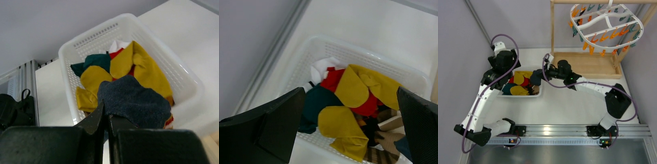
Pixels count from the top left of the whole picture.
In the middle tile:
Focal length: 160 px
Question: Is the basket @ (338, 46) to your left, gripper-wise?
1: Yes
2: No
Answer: 1

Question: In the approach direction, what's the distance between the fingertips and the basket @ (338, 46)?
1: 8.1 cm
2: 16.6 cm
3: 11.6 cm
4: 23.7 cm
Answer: 4

